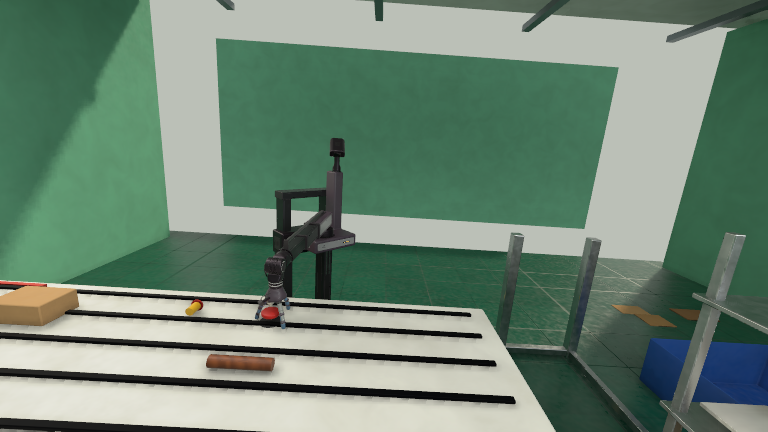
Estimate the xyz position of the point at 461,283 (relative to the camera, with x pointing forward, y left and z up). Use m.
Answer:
(4.016, -0.986, -0.859)

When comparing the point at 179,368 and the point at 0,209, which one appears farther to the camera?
the point at 0,209

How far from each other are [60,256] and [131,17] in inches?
120.10

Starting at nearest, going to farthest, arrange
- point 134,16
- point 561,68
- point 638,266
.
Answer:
point 134,16 < point 638,266 < point 561,68

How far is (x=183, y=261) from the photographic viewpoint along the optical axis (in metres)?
4.114

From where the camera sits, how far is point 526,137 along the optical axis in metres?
7.097

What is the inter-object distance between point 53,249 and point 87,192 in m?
0.698

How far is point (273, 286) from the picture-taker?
134.1 cm

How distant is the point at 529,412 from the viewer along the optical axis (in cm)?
100.0

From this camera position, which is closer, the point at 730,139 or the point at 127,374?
the point at 127,374

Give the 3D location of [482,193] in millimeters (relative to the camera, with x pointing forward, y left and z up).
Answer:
(7377, -2302, 526)

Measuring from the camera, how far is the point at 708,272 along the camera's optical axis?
4.447 meters

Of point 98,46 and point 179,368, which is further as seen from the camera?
point 98,46

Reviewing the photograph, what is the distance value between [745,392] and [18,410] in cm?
412.7

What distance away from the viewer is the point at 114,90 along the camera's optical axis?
3849mm

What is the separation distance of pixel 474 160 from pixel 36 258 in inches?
277.53

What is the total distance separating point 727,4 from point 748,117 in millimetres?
1428

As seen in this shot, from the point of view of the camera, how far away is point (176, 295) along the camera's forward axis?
153.7cm

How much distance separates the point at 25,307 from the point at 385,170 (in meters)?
6.347

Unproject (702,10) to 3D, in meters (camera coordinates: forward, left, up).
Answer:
(3.949, -3.984, 2.571)

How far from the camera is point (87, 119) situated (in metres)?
3.524

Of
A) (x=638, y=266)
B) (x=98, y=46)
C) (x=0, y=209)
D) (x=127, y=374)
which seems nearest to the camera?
(x=127, y=374)

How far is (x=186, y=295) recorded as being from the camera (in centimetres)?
157.1
